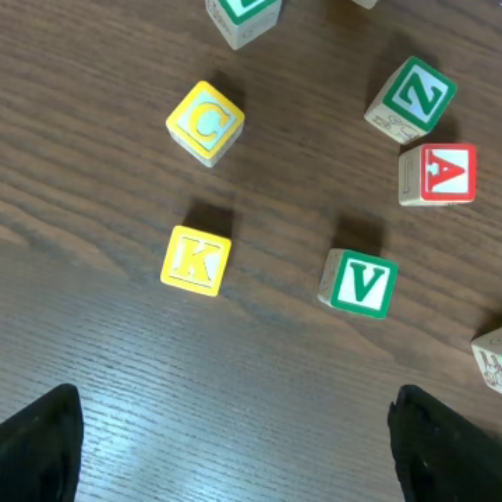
Query: Would the yellow-faced cube near (207, 119) make it through a 54 millimetres-wide passage?
Result: Yes.
Query: Estimate how far the yellow-faced cube near (207, 119) lies from the red-faced cube near (439, 166) in the physical scene. No need to be exact.
Result: 120 millimetres.
Query: Can you tell how far the yellow-faced cube near (207, 119) is from the camera? No need to be exact.
Result: 226 millimetres.
Query: Estimate the camera's range to the red-faced cube near (439, 166). No need to be exact.
Result: 230 millimetres.
